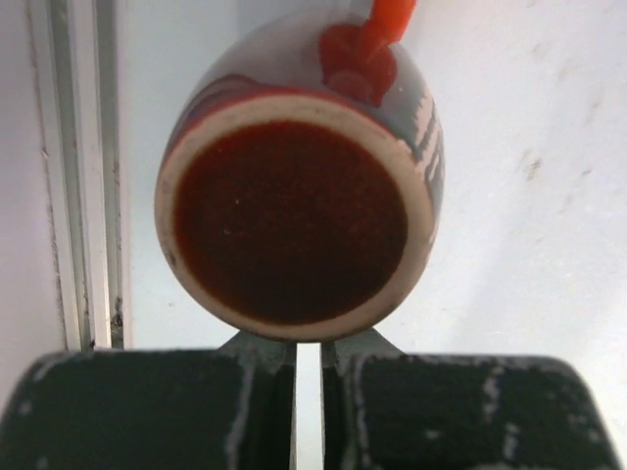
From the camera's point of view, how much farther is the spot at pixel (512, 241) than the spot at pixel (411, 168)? 10.4 centimetres.
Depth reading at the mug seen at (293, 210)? 7.5 centimetres.
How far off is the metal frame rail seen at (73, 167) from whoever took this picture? 19.1 centimetres.
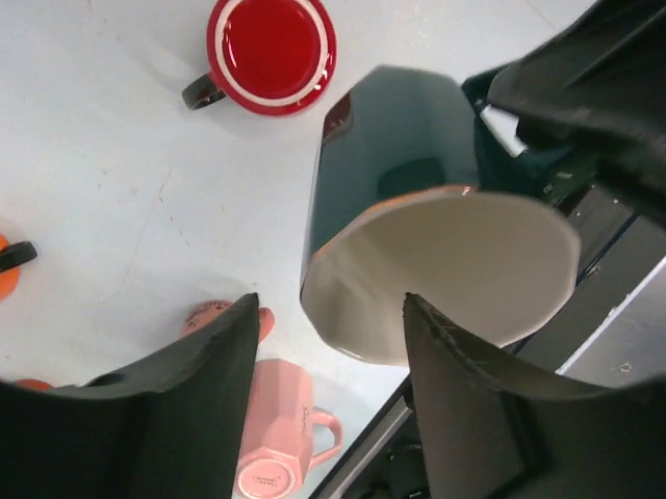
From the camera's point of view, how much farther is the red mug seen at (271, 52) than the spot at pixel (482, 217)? 11.6 centimetres.
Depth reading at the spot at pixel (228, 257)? 38.3 centimetres.
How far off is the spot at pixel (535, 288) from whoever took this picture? 13.1 centimetres.
